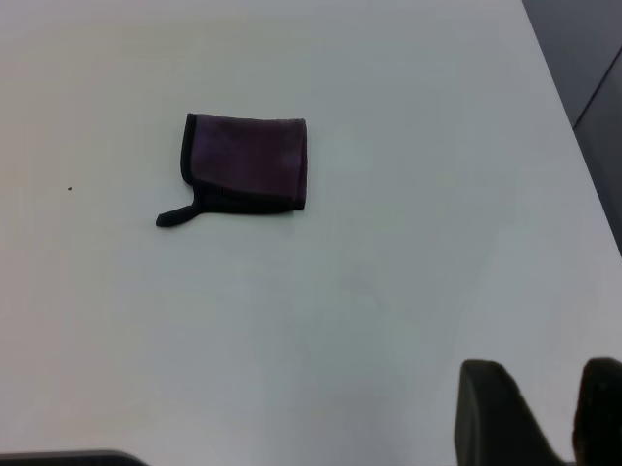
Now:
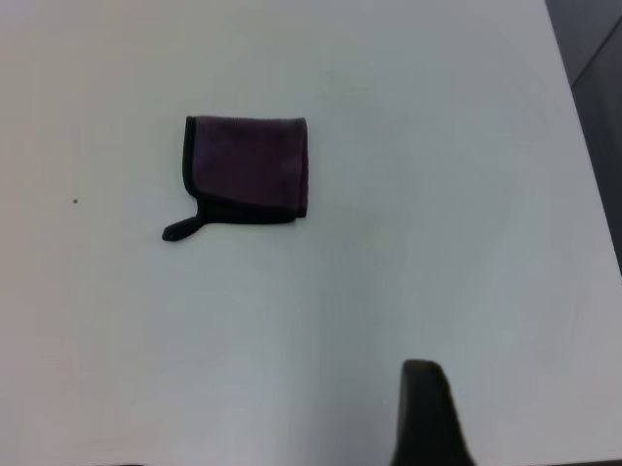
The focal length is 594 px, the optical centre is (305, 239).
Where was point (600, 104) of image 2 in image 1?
[591, 157]
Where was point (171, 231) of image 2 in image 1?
[166, 218]
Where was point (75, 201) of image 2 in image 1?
[70, 187]
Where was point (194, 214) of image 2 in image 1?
[190, 203]
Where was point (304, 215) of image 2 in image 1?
[301, 208]
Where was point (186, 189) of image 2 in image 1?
[183, 178]
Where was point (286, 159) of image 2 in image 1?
[285, 154]
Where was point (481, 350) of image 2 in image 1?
[488, 341]
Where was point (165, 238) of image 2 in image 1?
[159, 224]
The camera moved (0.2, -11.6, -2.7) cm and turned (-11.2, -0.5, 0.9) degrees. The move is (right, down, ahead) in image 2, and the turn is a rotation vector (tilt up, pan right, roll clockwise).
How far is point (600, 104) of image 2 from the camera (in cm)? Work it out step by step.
In image 1: (591, 157)
Lens distortion: small
With the camera's turn undone = (591, 157) rotated by (11.2, 0.5, -0.9) degrees = (609, 28)
Disparity in y = 28 - 104 = -76 px
Pixels from centre = 28 - 239 = -211 px
Depth = (focal length · move down - pixels from centre · move ahead) / disparity = (594 · (-11.6) - (-211) · (-2.7)) / (-76) = (-6890.4 - 569.7) / (-76) = -7460.1 / (-76) = 98.2 cm
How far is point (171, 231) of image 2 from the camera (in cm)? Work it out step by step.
In image 1: (166, 218)
Lens distortion: small
With the camera's turn undone = (166, 218) rotated by (11.2, 0.5, -0.9) degrees = (167, 102)
Disparity in y = 102 - 231 = -129 px
Pixels from centre = 102 - 239 = -137 px
Depth = (focal length · move down - pixels from centre · move ahead) / disparity = (594 · (-11.6) - (-137) · (-2.7)) / (-129) = (-6890.4 - 369.9) / (-129) = -7260.3 / (-129) = 56.3 cm
